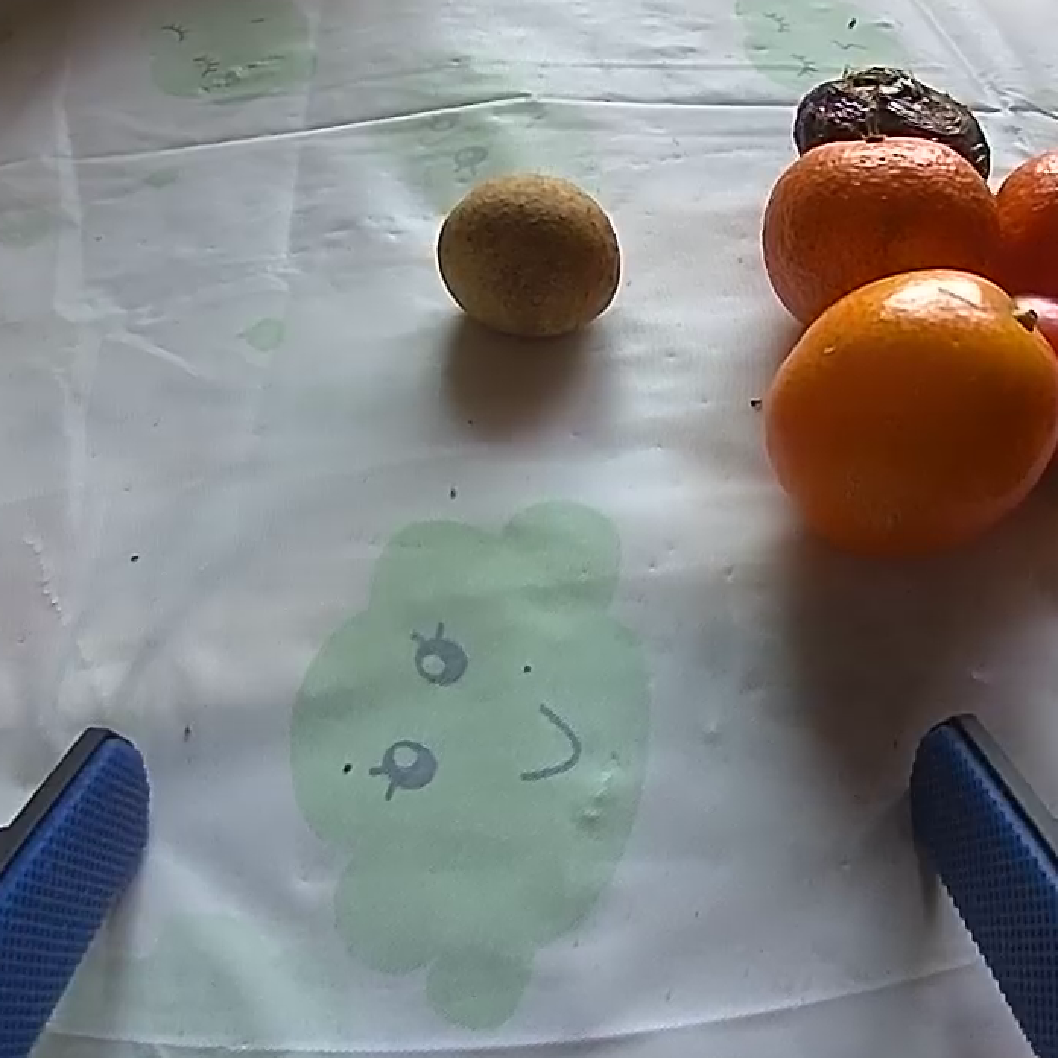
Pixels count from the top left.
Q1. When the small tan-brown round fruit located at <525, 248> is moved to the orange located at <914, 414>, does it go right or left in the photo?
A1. right

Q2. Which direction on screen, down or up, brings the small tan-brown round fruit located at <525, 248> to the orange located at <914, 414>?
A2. down

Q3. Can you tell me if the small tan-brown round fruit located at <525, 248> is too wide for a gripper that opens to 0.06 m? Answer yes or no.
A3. no

